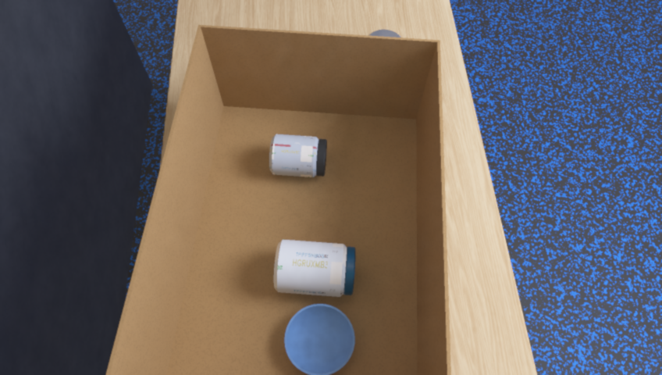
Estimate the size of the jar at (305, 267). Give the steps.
Actual span ≈ 12.4 cm
Endpoints: (275, 265), (354, 271)
Apparent span = √((354 − 275)² + (271 − 265)²) = 79 px
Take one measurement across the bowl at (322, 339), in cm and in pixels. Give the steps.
Actual span ≈ 10.9 cm
Endpoints: (284, 339), (354, 339)
Apparent span = 354 − 284 = 70 px
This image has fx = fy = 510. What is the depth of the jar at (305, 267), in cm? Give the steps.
Depth = focal length × actual span / apparent span = 510 × 12.4 / 79 = 80.1 cm
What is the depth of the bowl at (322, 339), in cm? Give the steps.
Depth = focal length × actual span / apparent span = 510 × 10.9 / 70 = 79.4 cm
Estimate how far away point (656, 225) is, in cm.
178.6
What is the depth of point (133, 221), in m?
1.75
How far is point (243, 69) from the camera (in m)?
0.93
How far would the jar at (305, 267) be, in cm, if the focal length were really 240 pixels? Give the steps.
Depth = focal length × actual span / apparent span = 240 × 12.4 / 79 = 37.7 cm
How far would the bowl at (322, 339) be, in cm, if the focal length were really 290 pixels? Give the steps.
Depth = focal length × actual span / apparent span = 290 × 10.9 / 70 = 45.2 cm
